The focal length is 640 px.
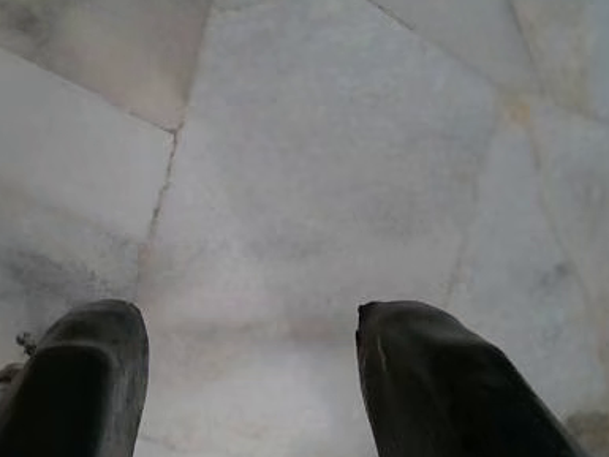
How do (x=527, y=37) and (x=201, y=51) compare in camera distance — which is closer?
(x=201, y=51)

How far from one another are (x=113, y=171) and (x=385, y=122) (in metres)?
0.286

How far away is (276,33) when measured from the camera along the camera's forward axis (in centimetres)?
66.7

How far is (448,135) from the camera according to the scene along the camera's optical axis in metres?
0.712

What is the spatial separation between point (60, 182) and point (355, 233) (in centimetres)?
30.5

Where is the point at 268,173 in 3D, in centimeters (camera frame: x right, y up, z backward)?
(-3.9, 5.6, -66.4)

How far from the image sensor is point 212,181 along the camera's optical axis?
650mm

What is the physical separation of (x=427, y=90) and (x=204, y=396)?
1.298ft

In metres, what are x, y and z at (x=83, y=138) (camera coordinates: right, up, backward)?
(-0.219, 0.089, -0.619)

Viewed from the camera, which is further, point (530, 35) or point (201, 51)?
point (530, 35)

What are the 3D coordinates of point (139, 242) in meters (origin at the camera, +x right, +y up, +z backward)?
(-0.166, -0.014, -0.632)

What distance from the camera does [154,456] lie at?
2.084ft

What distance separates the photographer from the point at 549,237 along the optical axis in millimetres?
741

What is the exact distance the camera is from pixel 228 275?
25.72 inches

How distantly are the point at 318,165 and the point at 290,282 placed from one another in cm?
12.5

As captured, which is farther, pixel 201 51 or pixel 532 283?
pixel 532 283

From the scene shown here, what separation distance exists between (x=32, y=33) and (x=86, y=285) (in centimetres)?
25.0

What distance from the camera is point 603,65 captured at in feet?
2.481

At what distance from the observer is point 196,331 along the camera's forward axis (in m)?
0.645

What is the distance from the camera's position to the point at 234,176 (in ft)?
2.152

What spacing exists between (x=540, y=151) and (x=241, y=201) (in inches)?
13.10
